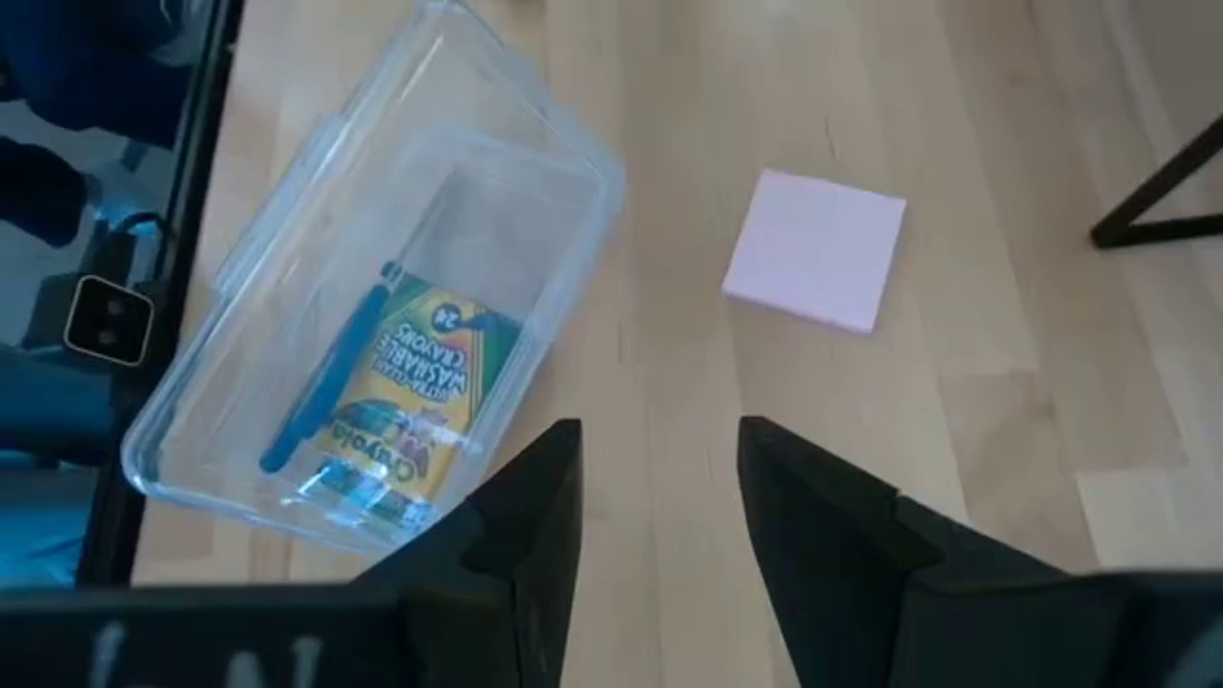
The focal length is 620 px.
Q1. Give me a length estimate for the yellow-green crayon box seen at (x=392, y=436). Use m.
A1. Roughly 0.111 m

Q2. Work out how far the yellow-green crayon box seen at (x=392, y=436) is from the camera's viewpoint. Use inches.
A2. Roughly 11.8 in

